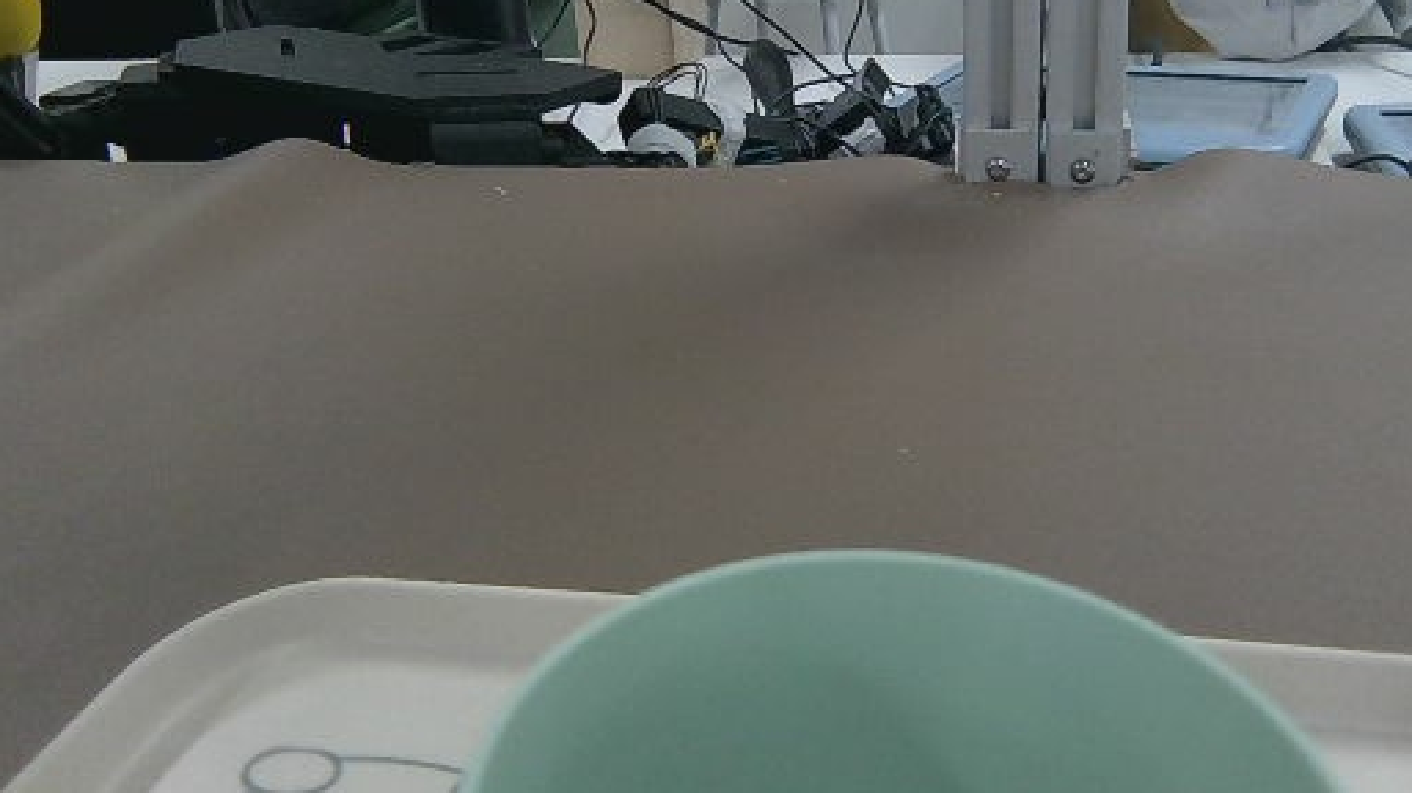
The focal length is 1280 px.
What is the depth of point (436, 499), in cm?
32.4
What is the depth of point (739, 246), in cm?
47.8
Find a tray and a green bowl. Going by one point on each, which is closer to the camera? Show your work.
Tray: pixel (279, 750), depth ≈ 24.0 cm
Green bowl: pixel (824, 728), depth ≈ 16.9 cm
Depths: 16.9 < 24.0
Closer to the camera: green bowl
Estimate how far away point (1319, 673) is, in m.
0.230
